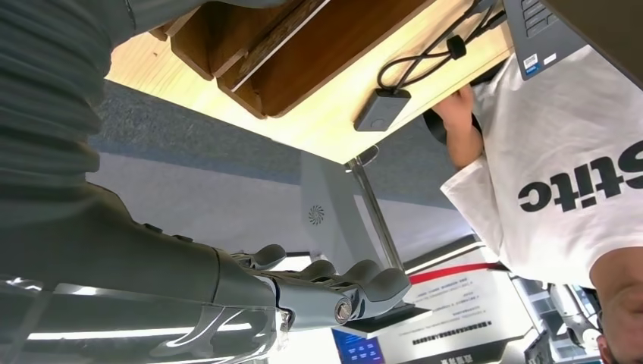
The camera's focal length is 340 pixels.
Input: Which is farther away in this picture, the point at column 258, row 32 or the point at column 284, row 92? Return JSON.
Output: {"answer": "point at column 284, row 92"}
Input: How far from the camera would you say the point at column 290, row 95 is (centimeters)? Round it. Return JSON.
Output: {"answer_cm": 18}
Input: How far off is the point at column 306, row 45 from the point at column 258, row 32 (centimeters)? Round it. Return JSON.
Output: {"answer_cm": 3}
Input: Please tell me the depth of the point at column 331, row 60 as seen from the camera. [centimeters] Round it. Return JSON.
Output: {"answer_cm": 16}
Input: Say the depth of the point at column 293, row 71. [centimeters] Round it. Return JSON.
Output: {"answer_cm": 18}
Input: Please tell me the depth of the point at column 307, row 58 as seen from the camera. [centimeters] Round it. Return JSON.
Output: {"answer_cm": 17}
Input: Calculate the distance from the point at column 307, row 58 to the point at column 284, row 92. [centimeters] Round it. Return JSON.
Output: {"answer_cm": 2}
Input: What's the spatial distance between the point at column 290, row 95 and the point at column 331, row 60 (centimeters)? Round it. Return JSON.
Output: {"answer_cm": 3}
